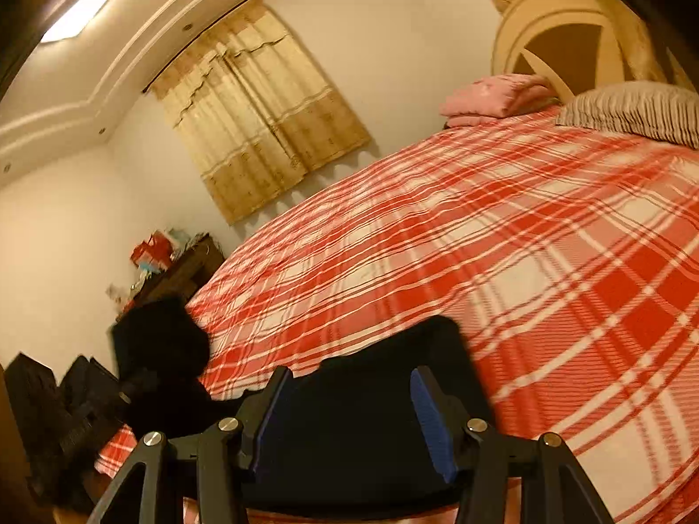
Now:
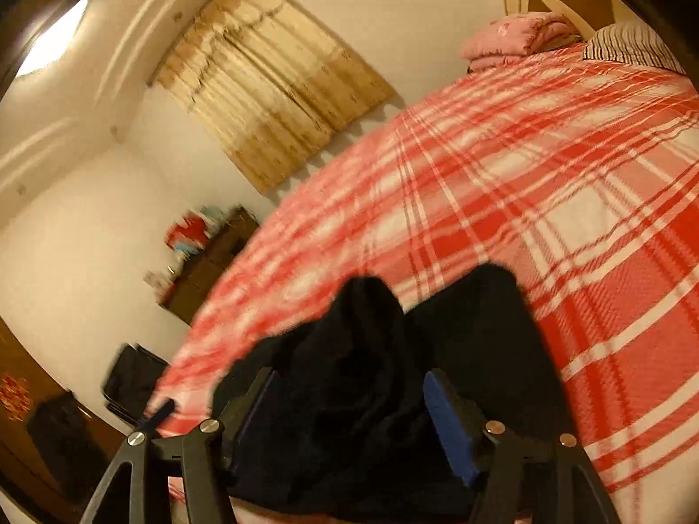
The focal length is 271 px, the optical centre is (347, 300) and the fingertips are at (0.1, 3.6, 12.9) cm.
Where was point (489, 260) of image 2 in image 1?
[441, 313]
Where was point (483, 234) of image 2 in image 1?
[438, 292]
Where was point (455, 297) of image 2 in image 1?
[410, 342]
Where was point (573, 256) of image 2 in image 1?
[509, 312]
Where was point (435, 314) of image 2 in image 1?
[393, 354]
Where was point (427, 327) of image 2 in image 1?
[389, 361]
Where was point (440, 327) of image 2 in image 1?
[398, 363]
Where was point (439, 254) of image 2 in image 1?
[400, 307]
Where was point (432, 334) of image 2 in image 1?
[393, 366]
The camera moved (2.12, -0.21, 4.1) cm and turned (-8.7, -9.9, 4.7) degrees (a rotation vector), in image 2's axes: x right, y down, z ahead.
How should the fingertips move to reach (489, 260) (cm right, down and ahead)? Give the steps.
Match in image 1: (441, 313)
Lens distortion: too large to triangulate
Estimated depth ~ 17.3 cm
Right of the camera ~ 10.2 cm
Down from the camera ~ -2.8 cm
Offset = (right, down, depth) - fingertips = (10.2, -2.8, 17.3) - (0.1, 3.6, 12.9) = (10.1, -6.4, 4.4) cm
Between the fingers? no
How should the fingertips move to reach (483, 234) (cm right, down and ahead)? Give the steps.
Match in image 1: (438, 292)
Lens distortion: too large to triangulate
Estimated depth ~ 19.4 cm
Right of the camera ~ 10.9 cm
Down from the camera ~ -5.3 cm
Offset = (right, down, depth) - fingertips = (10.9, -5.3, 19.4) - (0.1, 3.6, 12.9) = (10.8, -8.9, 6.5) cm
Between the fingers? no
